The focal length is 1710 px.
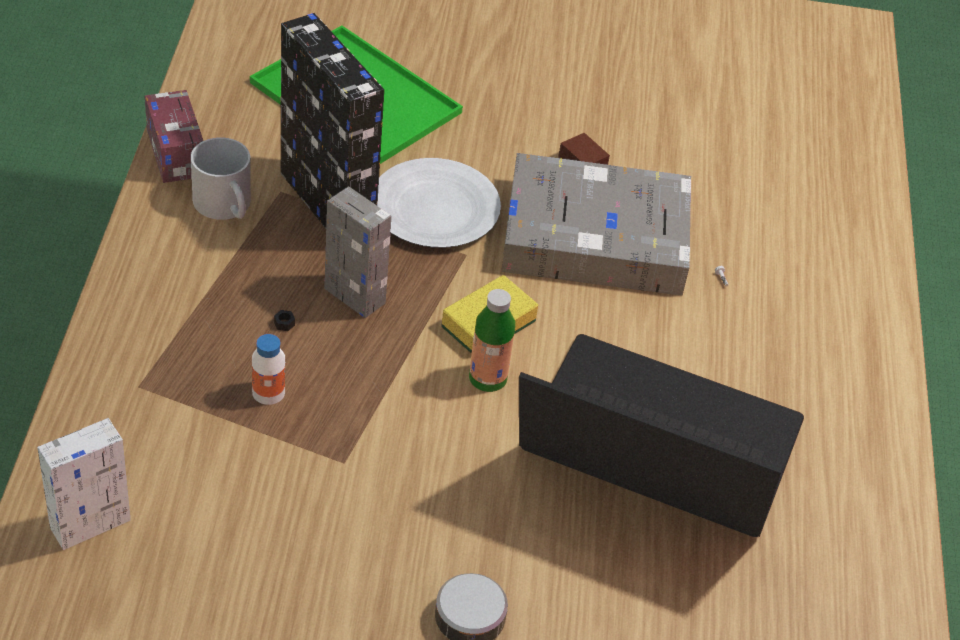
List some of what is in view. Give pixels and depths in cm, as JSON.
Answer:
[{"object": "bottle", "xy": [268, 370], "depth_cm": 219.7}, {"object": "block", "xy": [583, 150], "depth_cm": 260.6}]

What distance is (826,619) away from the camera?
2091 millimetres

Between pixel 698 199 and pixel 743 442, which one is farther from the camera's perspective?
pixel 698 199

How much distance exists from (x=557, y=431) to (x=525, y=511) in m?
0.113

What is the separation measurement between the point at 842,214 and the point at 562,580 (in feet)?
2.729

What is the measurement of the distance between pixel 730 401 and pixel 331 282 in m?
0.573

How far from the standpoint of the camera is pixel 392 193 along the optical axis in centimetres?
253.3

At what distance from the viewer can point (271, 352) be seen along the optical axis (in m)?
2.182

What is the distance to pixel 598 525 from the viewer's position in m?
2.158

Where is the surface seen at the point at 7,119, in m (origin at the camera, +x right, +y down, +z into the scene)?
(-1.085, -0.460, 3.924)

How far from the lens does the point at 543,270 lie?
2.443 m

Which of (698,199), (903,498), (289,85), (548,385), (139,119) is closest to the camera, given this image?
(548,385)

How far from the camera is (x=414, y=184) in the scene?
2.557 metres

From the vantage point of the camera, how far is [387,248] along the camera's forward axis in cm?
230.7

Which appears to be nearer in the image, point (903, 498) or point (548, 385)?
point (548, 385)

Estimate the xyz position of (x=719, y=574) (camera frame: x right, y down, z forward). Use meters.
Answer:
(0.297, 0.316, 2.123)

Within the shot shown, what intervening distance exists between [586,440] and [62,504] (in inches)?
25.06

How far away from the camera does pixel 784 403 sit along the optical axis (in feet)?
7.638
